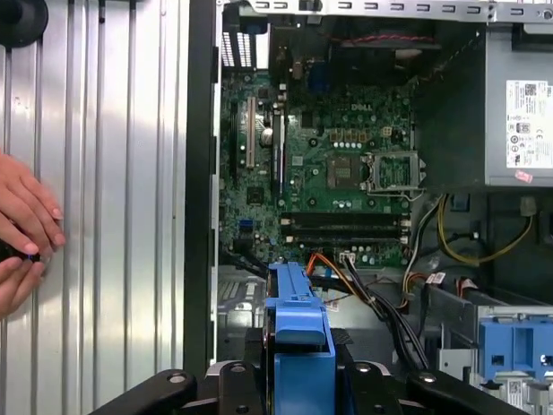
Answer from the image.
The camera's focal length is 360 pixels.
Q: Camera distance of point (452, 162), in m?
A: 0.369 m
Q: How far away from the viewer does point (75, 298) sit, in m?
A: 0.453 m
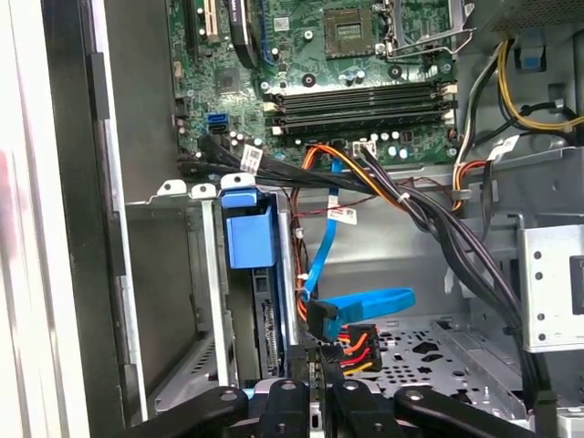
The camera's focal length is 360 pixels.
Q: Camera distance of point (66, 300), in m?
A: 0.357 m
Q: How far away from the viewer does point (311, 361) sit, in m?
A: 0.144 m
